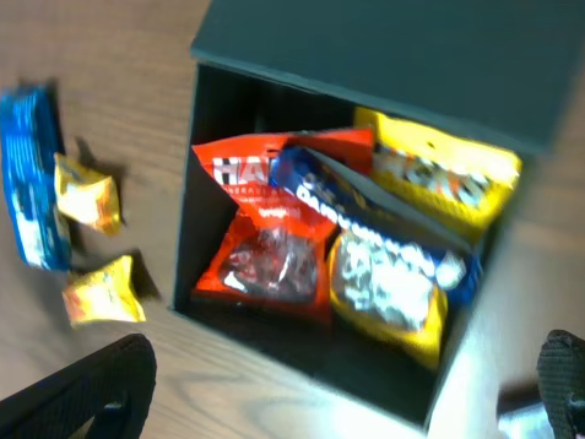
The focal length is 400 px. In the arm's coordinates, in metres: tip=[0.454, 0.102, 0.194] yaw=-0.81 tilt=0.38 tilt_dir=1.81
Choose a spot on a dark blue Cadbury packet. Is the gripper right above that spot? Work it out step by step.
Dark blue Cadbury packet: at (32, 145)
Spot straight below the gripper: (431, 213)
Error right in the image ≈ -0.360 m
Error up in the image ≈ 0.031 m
Image right, in the arm's axes = (cos(yaw), sin(yaw)) = (cos(-0.81), sin(-0.81)) = (0.689, -0.724)
Image up, in the arm's axes = (-sin(yaw), cos(yaw)) = (0.724, 0.689)
Move = error right × image right + error up × image up = -0.360 × (0.689, -0.724) + 0.031 × (0.724, 0.689) = (-0.226, 0.282) m
New position = tip + move = (0.454, 0.102) + (-0.226, 0.282) = (0.228, 0.384) m
Distance to move = √((-0.226)² + 0.282²) = 0.361 m
Lined up (within 0.02 m)? 0.361 ≥ 0.02, so no
